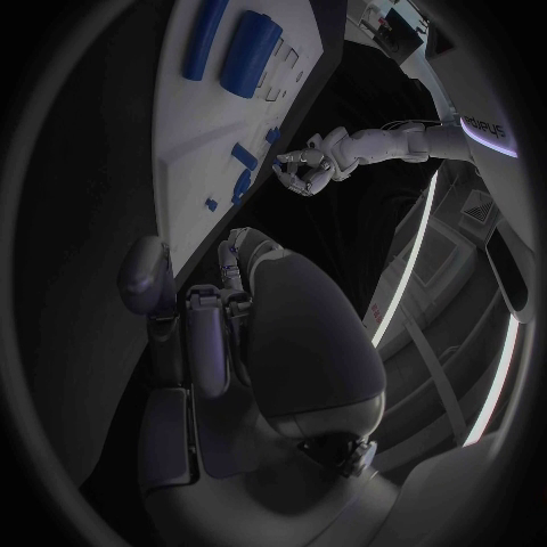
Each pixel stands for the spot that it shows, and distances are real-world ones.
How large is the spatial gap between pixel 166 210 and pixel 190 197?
0.04m

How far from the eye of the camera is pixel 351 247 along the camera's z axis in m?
1.04

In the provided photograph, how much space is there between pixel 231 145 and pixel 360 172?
1.09 metres

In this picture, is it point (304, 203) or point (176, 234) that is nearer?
point (176, 234)

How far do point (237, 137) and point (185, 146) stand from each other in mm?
88

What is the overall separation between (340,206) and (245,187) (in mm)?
804

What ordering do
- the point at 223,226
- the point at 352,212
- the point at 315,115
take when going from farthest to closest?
the point at 352,212 → the point at 315,115 → the point at 223,226

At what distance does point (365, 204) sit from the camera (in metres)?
0.97

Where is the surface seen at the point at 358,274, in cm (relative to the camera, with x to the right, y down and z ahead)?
(73.3, 0.5, 115.0)

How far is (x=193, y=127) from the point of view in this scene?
100 mm

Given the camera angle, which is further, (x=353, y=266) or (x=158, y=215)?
(x=353, y=266)

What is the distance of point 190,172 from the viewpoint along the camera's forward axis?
0.12 m

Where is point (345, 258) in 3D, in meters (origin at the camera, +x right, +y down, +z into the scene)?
(0.563, -0.090, 1.058)

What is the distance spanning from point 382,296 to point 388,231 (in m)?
3.45

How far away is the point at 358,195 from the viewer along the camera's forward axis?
3.052 feet

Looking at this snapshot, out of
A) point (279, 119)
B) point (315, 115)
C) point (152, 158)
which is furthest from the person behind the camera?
point (315, 115)

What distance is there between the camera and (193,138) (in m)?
0.11

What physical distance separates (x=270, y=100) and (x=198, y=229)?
0.20 metres

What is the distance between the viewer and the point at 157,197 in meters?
0.11

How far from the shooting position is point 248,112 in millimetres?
166

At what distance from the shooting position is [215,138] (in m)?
0.13

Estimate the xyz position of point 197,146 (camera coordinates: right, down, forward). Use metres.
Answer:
(-0.065, -0.091, 0.111)

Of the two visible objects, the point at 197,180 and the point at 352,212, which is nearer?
the point at 197,180
